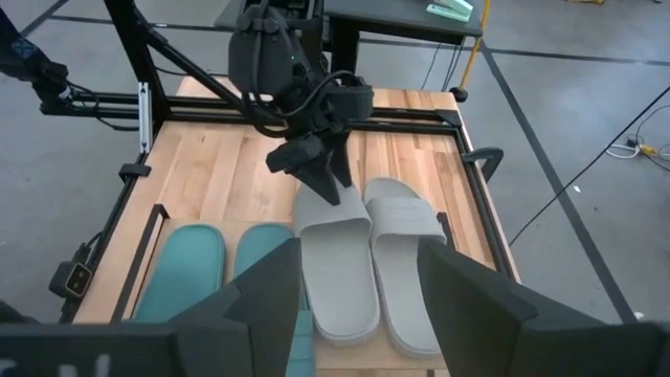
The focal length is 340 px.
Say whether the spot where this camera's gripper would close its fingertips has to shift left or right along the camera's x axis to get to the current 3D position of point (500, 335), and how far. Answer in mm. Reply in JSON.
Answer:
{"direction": "right", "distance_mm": 22}

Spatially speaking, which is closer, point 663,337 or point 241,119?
point 663,337

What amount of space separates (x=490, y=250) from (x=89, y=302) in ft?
2.37

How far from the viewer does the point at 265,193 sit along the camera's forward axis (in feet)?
2.34

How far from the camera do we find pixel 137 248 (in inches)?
23.66

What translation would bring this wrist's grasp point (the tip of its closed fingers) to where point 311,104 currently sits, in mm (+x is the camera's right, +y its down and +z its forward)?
(-34, -115, 272)

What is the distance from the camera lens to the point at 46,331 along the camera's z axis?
34mm

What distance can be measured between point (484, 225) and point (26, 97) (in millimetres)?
2826

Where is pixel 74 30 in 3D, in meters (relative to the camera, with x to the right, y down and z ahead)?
(-2.098, -1.302, 2.740)

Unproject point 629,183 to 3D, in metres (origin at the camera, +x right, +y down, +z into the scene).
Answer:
(1.830, -0.041, 2.064)

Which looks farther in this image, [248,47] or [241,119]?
[241,119]

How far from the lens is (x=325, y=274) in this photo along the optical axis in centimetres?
41.7

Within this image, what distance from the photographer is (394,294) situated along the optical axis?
16.39 inches

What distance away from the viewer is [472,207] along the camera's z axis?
731 mm

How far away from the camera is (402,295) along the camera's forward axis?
0.42 metres

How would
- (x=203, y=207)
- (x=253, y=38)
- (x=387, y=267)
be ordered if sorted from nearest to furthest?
(x=253, y=38)
(x=387, y=267)
(x=203, y=207)

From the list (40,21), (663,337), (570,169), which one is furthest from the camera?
(40,21)

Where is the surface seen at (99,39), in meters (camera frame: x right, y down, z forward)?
(-1.857, -1.210, 2.687)

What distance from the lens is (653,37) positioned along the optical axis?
330.5 centimetres

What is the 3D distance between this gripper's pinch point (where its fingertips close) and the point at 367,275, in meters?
0.32

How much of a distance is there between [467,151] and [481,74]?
7.415ft

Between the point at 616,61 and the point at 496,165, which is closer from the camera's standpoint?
the point at 496,165

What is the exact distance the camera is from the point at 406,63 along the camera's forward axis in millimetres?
2715

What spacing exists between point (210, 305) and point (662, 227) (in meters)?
2.60

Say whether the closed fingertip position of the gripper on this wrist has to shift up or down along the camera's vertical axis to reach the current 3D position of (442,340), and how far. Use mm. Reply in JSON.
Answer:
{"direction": "down", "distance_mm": 22}

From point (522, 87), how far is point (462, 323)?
306.6 centimetres

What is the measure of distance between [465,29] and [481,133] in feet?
4.82
